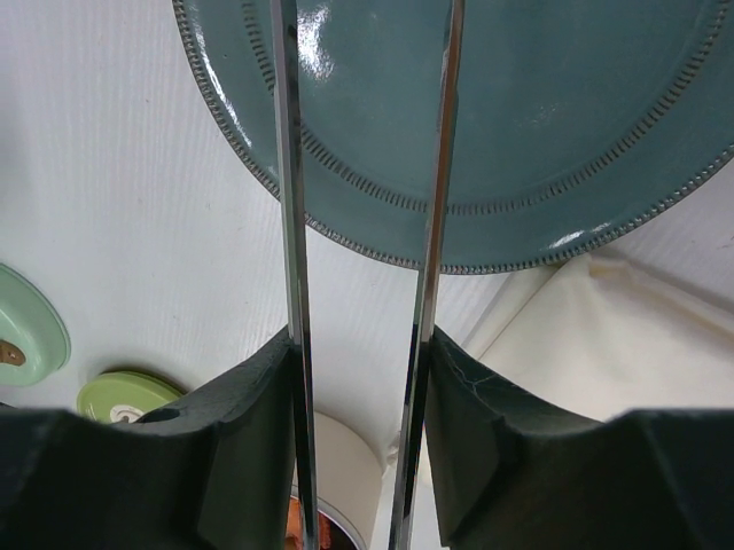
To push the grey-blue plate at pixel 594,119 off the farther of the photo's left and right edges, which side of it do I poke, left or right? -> right
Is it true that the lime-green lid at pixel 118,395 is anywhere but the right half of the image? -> yes
